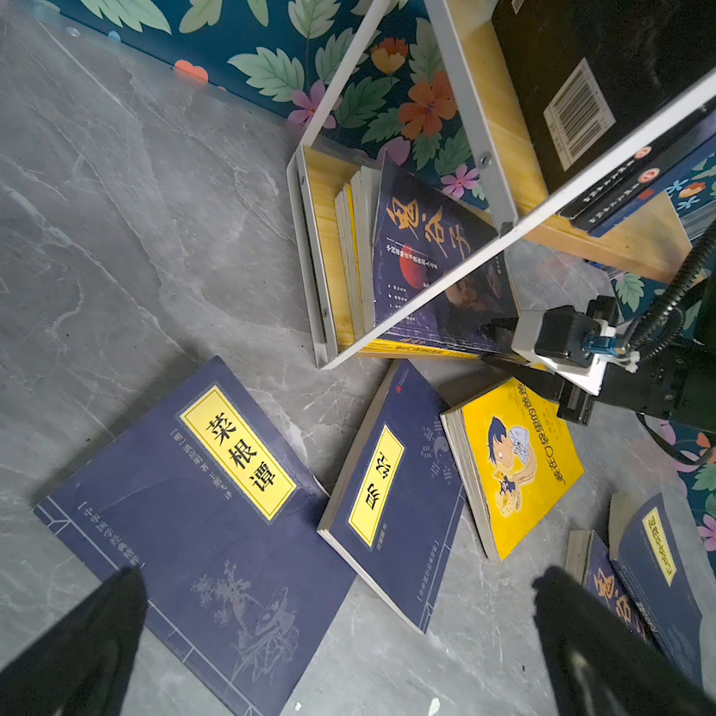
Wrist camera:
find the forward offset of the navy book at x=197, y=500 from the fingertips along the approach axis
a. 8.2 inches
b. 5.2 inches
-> b. 5.2 inches
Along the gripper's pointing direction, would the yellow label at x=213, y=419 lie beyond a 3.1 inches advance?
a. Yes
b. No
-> a. Yes
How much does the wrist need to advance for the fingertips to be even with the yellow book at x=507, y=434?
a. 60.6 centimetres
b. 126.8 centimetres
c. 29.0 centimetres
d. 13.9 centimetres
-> c. 29.0 centimetres
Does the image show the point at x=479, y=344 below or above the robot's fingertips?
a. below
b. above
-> b. above
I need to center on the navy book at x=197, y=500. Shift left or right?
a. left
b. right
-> a. left
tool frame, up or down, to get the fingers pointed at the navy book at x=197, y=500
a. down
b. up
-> a. down
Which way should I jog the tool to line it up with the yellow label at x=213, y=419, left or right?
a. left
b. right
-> a. left
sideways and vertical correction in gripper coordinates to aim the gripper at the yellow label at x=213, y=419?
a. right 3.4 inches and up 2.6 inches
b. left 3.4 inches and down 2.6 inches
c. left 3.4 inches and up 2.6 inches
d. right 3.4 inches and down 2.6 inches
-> b. left 3.4 inches and down 2.6 inches
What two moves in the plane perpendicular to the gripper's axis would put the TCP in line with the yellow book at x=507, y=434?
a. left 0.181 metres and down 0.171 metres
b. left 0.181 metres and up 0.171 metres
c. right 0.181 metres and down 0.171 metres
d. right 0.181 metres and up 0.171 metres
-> c. right 0.181 metres and down 0.171 metres
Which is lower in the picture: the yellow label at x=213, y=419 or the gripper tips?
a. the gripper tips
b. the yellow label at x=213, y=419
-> a. the gripper tips
